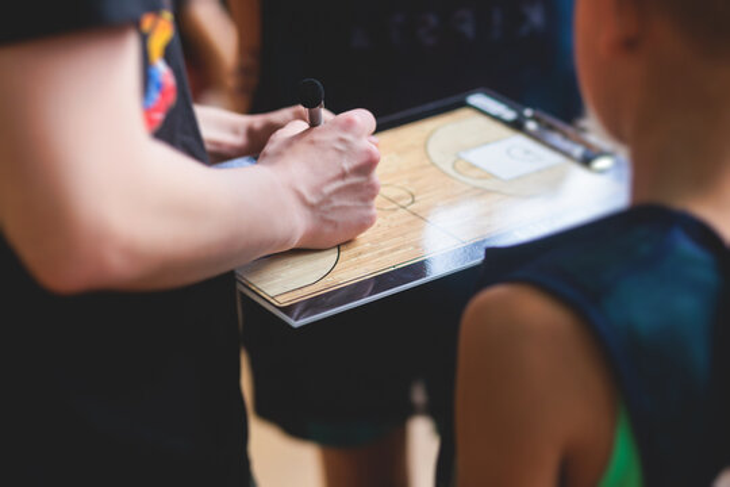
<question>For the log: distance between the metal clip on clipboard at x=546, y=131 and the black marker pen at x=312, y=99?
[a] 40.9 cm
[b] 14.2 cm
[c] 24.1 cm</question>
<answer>c</answer>
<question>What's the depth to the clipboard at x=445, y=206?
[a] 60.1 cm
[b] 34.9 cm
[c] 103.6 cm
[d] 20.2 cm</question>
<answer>c</answer>
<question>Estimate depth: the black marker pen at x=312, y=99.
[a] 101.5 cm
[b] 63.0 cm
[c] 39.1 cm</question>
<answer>a</answer>
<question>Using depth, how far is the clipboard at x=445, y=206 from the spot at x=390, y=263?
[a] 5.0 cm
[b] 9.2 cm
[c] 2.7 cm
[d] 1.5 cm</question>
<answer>b</answer>
